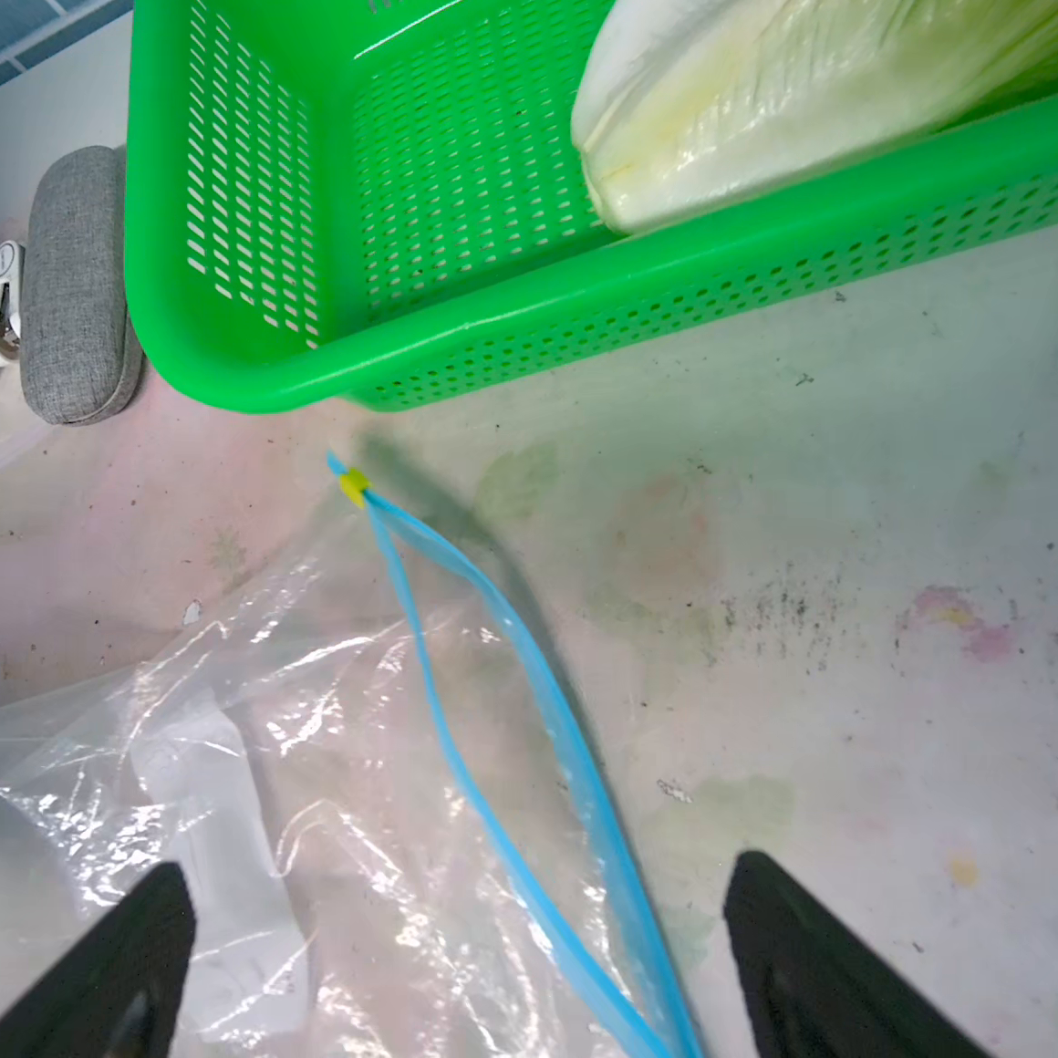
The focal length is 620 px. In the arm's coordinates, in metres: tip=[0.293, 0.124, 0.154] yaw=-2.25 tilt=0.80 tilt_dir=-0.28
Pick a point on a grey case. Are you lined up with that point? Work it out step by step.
Grey case: pixel (81, 357)
Going straight down, the gripper lands at: (593, 781)
Error right in the image ≈ -0.253 m
Error up in the image ≈ 0.190 m
Image right, in the arm's axes = (cos(yaw), sin(yaw)) = (cos(-2.25), sin(-2.25)) = (-0.628, -0.778)
Image up, in the arm's axes = (-sin(yaw), cos(yaw)) = (0.778, -0.628)
Move = error right × image right + error up × image up = -0.253 × (-0.628, -0.778) + 0.190 × (0.778, -0.628) = (0.307, 0.078) m
Target = tip + move = (0.293, 0.124) + (0.307, 0.078) = (0.600, 0.202) m
Length of the move = √(0.307² + 0.078²) = 0.317 m
Lined up (within 0.02 m)? 0.317 ≥ 0.02, so no
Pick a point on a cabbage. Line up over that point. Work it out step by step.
Cabbage: pixel (834, 60)
Going straight down, the gripper lands at: (593, 781)
Error right in the image ≈ 0.084 m
Error up in the image ≈ 0.173 m
Image right, in the arm's axes = (cos(yaw), sin(yaw)) = (cos(-2.25), sin(-2.25)) = (-0.628, -0.778)
Image up, in the arm's axes = (-sin(yaw), cos(yaw)) = (0.778, -0.628)
Move = error right × image right + error up × image up = 0.084 × (-0.628, -0.778) + 0.173 × (0.778, -0.628) = (0.082, -0.174) m
Target = tip + move = (0.293, 0.124) + (0.082, -0.174) = (0.375, -0.050) m
Length of the move = √(0.082² + (-0.174)²) = 0.192 m
Lined up before moving (within 0.02 m)? 0.192 ≥ 0.02, so no
